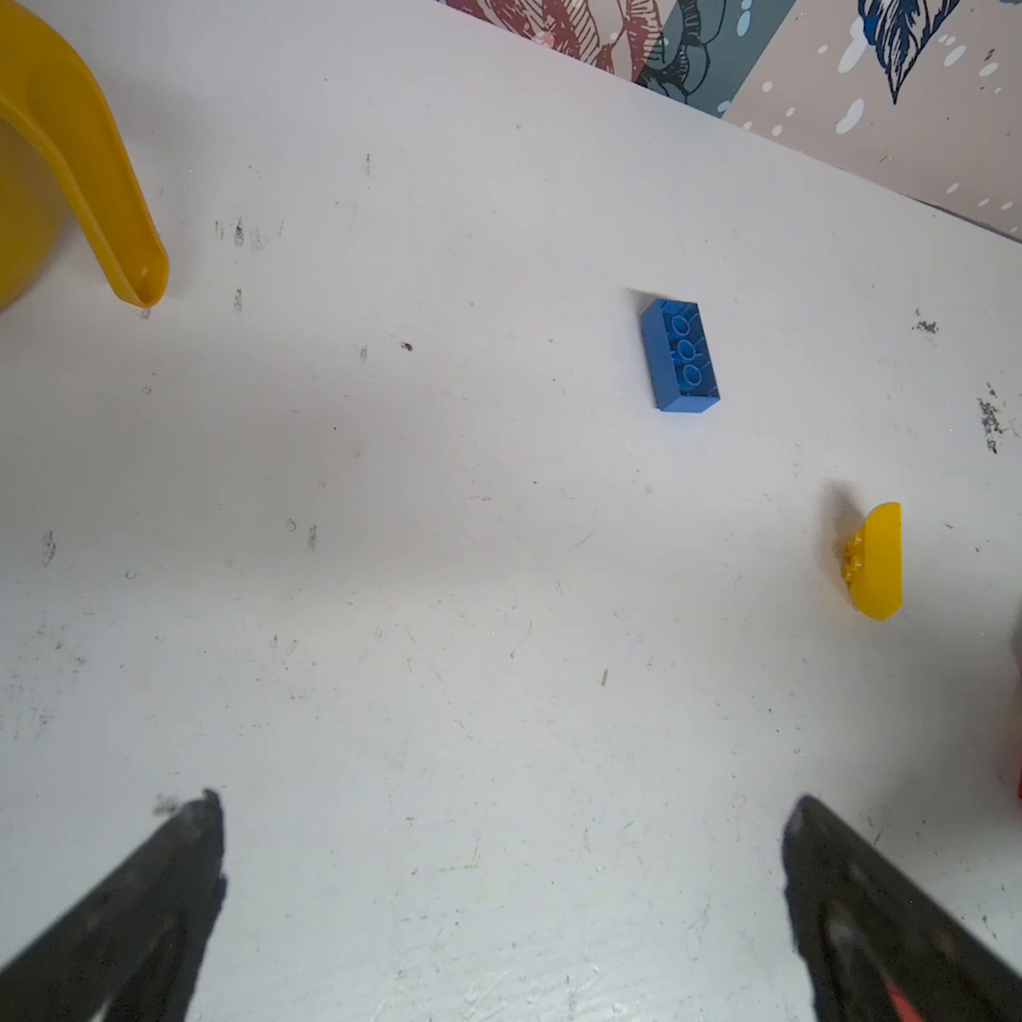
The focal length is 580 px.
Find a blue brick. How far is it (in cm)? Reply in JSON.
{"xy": [670, 324], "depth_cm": 35.2}
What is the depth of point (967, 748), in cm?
36.9
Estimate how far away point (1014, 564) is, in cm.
44.3
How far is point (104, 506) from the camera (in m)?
0.235
